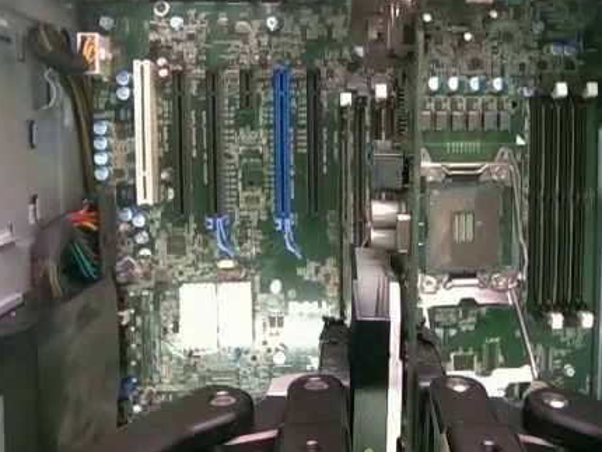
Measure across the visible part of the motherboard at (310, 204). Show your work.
Physical size ≈ 26.0 cm
Opposite edges: (117, 211), (528, 197)
Size in pixels = √((528 − 117)² + (211 − 197)²) = 411 px
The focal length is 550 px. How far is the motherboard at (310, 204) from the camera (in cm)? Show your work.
Distance from the camera = focal length × physical size / size in pixels = 550 × 26.0 / 411 = 34.8 cm
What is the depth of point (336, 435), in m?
0.09
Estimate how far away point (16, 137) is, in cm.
26.4
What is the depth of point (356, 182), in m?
0.35
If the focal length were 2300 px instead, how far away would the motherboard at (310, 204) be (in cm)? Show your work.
Distance from the camera = focal length × physical size / size in pixels = 2300 × 26.0 / 411 = 145.5 cm
